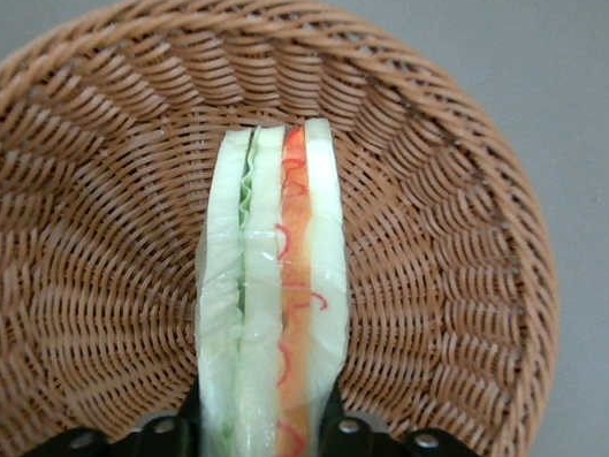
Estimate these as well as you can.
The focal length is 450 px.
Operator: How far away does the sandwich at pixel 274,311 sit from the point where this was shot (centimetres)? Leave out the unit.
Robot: 13.9
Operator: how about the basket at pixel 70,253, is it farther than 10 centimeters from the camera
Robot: yes
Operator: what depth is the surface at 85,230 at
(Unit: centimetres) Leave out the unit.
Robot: 23.0
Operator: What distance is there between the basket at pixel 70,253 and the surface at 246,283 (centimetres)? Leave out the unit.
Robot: 13.5
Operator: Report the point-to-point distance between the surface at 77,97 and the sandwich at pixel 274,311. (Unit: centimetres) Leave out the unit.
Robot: 13.5
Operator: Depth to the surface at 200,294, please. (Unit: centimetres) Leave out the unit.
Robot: 14.4
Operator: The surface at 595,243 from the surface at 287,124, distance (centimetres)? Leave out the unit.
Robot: 18.6
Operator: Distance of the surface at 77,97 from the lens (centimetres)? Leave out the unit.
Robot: 19.6
